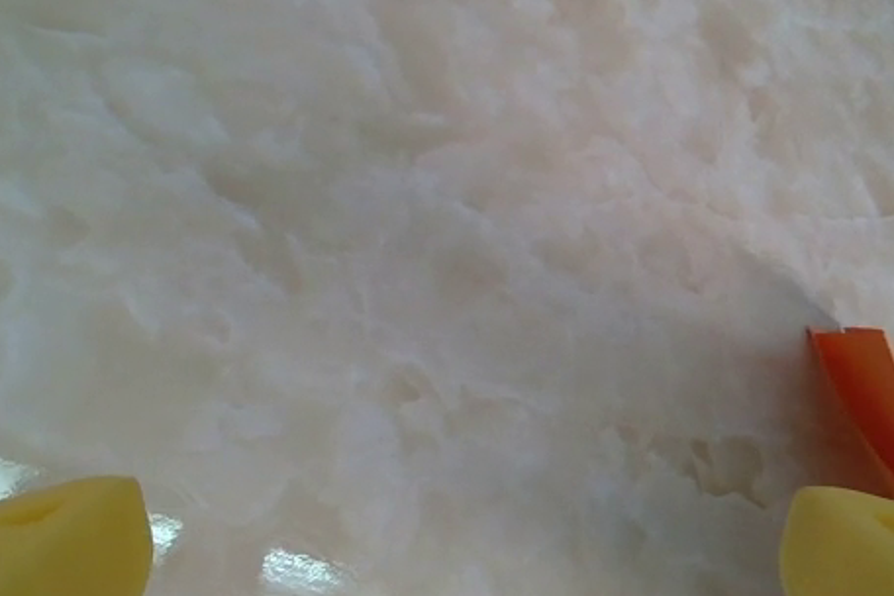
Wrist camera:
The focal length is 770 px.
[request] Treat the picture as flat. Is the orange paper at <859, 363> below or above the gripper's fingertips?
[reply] Above
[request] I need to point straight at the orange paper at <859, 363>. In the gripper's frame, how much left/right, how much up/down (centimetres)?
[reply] Right 17.7 cm / down 13.0 cm
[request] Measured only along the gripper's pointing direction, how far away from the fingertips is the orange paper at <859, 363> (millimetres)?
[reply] About 218 mm
